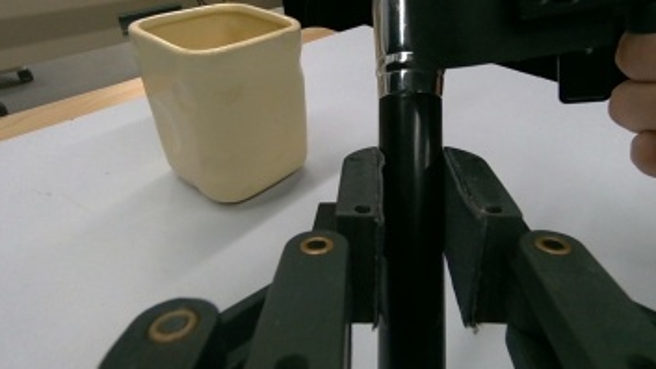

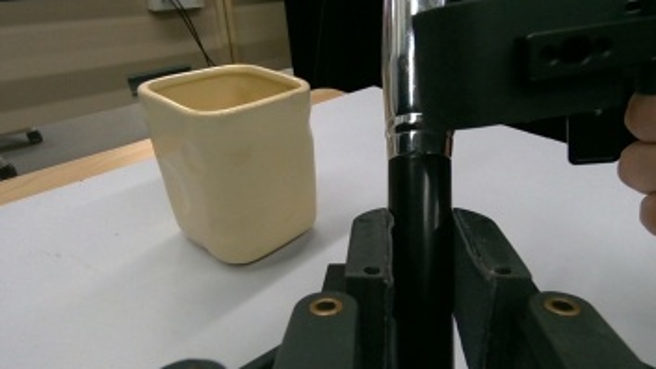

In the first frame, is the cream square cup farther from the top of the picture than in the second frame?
no
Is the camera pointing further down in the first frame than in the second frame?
yes
